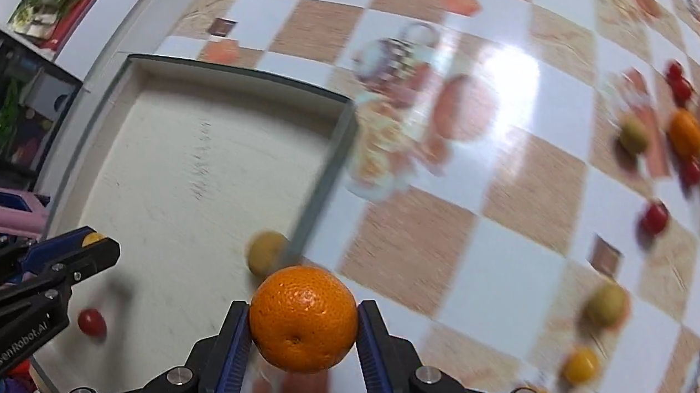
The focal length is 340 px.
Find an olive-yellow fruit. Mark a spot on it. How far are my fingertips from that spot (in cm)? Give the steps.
Where the fingertips would meet: at (305, 319), depth ~ 12.9 cm
Olive-yellow fruit: at (265, 246), depth ~ 19.0 cm
Ahead = object depth - fingertip depth = 19.0 - 12.9 = 6.1 cm
Right of the fingertips ~ -2.1 cm
Down from the fingertips ~ -2.5 cm
Straight-line distance = sqrt(ahead**2 + right**2 + down**2) = sqrt(6.1**2 + (-2.1)**2 + (-2.5)**2) = 6.9 cm
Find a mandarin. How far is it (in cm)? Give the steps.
Location: (302, 311)
Edges: (249, 319), (357, 319)
Size in pixels = 357 - 249 = 108 px
Real size ~ 3.6 cm
Depth = focal length * real size / size in pixels = 340 * 3.6 / 108 = 11.3 cm
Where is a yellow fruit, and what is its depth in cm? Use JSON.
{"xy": [576, 363], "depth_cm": 13.4}
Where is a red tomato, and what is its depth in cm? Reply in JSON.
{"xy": [90, 321], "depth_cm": 22.2}
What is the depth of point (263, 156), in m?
0.23
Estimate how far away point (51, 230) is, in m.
0.24
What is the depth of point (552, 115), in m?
0.17
